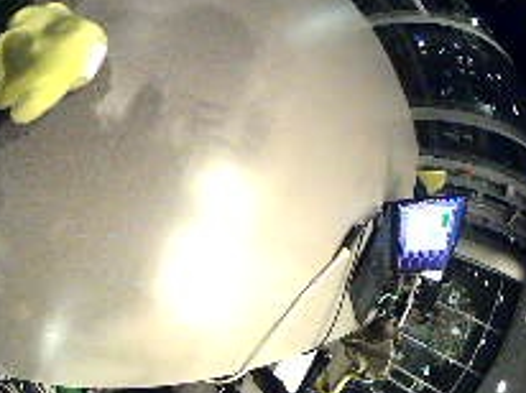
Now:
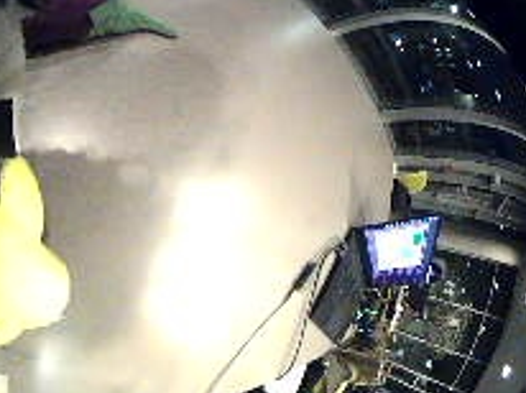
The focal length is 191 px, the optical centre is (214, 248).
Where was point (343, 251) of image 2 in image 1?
[380, 221]
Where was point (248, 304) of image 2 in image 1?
[305, 254]
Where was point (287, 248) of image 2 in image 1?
[340, 202]
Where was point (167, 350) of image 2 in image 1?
[224, 294]
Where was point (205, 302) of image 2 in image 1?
[270, 239]
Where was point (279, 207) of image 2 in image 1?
[337, 158]
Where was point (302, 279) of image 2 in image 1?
[349, 239]
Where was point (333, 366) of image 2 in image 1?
[338, 359]
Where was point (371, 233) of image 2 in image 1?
[405, 208]
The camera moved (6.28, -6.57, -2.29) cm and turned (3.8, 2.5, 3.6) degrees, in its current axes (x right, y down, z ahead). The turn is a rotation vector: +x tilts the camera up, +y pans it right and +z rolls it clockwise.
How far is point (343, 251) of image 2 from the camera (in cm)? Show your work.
Same point in image 1: (380, 221)
Lens distortion: too large to triangulate
Estimated depth: about 39.0 cm
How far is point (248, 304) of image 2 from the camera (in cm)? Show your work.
Same point in image 1: (305, 254)
Lens distortion: too large to triangulate
Estimated depth: about 27.1 cm
